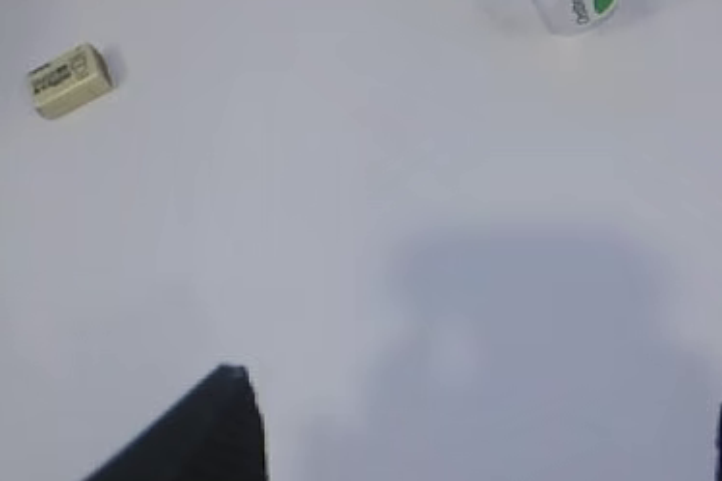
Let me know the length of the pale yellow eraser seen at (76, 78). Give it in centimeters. 3.3 centimeters
